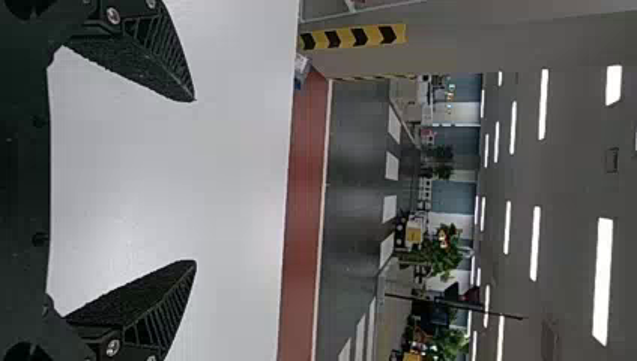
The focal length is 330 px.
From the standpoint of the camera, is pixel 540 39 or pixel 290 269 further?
pixel 290 269

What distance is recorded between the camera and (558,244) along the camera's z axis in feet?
15.70

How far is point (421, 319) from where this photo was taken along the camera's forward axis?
433.81 inches

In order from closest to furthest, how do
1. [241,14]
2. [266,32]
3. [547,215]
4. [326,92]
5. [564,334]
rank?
[241,14], [266,32], [326,92], [564,334], [547,215]

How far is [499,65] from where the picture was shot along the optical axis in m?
2.52

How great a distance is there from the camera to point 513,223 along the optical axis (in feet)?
25.64

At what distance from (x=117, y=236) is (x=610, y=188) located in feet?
14.53

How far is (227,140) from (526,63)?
2737 millimetres

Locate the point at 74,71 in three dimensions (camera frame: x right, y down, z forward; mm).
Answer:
(-189, -82, 245)

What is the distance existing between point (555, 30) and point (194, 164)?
2372 mm

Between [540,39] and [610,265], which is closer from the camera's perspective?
[540,39]

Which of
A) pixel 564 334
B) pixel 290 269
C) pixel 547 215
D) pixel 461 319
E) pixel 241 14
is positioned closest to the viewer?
pixel 241 14

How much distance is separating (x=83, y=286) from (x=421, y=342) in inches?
482.06

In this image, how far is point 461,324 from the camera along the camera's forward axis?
10663 millimetres

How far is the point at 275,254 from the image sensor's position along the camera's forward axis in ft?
1.86

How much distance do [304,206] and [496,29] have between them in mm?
1880

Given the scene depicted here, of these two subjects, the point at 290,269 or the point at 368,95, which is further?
the point at 368,95

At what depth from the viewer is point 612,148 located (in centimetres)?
333.2

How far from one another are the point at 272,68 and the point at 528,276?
725.0 cm

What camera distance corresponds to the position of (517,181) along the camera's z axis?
25.004ft

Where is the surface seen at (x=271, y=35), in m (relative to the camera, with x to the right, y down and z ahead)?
(-0.082, -0.226, 0.512)

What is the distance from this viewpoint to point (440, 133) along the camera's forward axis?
39.013 ft

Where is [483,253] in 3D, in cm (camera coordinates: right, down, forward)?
(532.1, 247.5, 1081.3)
